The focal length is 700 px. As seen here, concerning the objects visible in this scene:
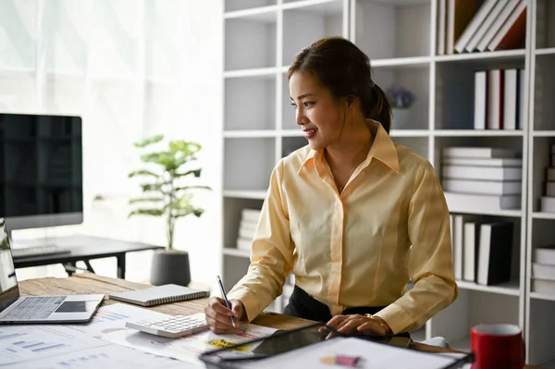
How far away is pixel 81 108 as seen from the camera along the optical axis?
4.11 metres

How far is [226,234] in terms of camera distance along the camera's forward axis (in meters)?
4.05

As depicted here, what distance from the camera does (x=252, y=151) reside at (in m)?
4.12

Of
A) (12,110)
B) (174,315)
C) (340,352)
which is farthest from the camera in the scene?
(12,110)

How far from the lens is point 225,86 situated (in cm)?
400

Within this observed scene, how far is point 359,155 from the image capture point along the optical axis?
1898mm

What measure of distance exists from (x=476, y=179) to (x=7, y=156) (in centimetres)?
206

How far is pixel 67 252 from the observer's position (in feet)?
9.89

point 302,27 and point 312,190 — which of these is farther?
point 302,27

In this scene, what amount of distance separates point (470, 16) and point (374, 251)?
1910 millimetres

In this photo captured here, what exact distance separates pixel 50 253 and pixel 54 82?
4.42 ft

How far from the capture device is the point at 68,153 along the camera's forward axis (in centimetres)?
321

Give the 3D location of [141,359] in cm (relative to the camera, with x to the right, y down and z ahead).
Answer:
(-25, 32, 128)

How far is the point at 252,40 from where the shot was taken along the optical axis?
13.5 ft

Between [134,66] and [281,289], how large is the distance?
9.40 ft

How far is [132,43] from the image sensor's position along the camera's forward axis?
14.4ft

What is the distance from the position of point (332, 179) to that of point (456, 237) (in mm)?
1531

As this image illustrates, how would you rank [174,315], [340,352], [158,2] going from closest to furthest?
[340,352] → [174,315] → [158,2]

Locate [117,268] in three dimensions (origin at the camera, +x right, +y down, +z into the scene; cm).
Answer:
(-72, 38, 319)

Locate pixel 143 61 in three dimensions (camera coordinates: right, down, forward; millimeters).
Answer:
(-850, -783, 4473)

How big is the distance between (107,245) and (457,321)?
1727 millimetres

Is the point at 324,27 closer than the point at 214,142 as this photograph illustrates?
Yes

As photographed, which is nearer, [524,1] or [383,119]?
[383,119]
